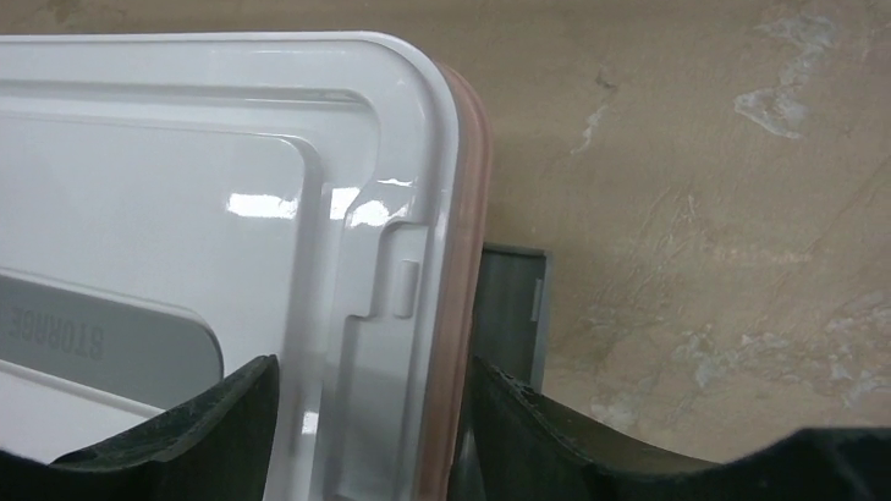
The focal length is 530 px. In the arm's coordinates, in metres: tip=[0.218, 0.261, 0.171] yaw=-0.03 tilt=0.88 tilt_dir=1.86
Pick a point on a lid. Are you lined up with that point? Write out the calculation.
Lid: at (158, 208)
Spot straight below the gripper: (373, 370)
Error right in the image ≈ -0.072 m
Error up in the image ≈ 0.049 m
Image right, in the arm's axes = (cos(yaw), sin(yaw)) = (cos(-0.03), sin(-0.03)) = (1.000, -0.030)
Image up, in the arm's axes = (-sin(yaw), cos(yaw)) = (0.030, 1.000)
Move = error right * image right + error up * image up = -0.072 * (1.000, -0.030) + 0.049 * (0.030, 1.000) = (-0.071, 0.051) m
Goal = tip + move = (0.218, 0.261) + (-0.071, 0.051) = (0.147, 0.312) m
Length of the move = sqrt((-0.071)^2 + 0.051^2) = 0.087 m
Lined up (within 0.02 m)? 0.087 >= 0.02, so no
